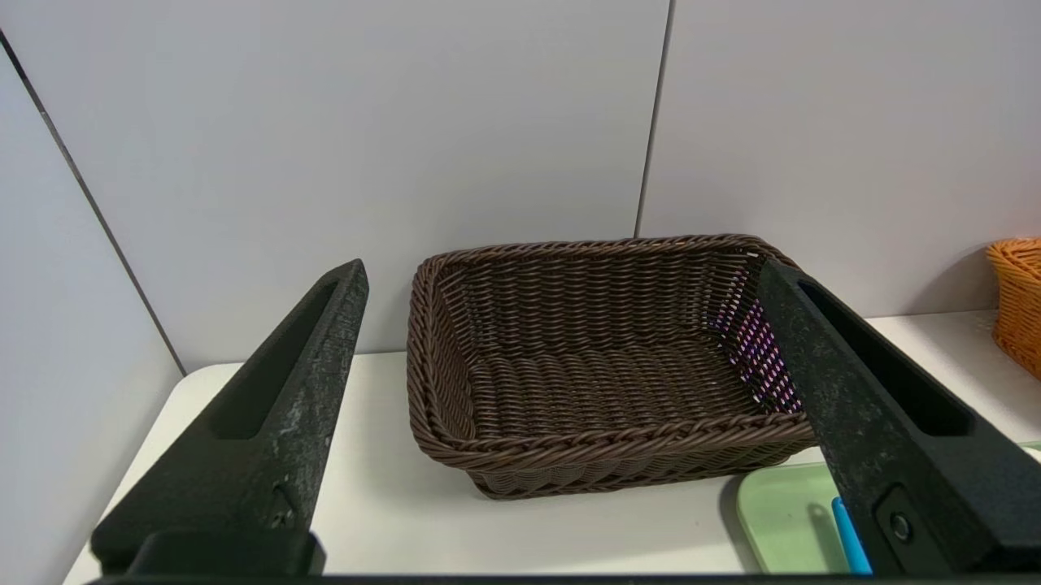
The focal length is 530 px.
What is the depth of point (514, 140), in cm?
38.6
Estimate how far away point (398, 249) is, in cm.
43.1
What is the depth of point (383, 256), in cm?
43.2
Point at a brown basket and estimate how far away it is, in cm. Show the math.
Location: (598, 376)
Endpoints: (596, 242), (617, 488)
Apparent size = √((617 − 596)² + (488 − 242)²) = 247 px
Real size ≈ 18.8 cm
Depth = focal length × real size ÷ apparent size = 530 × 18.8 ÷ 247 = 40.3 cm
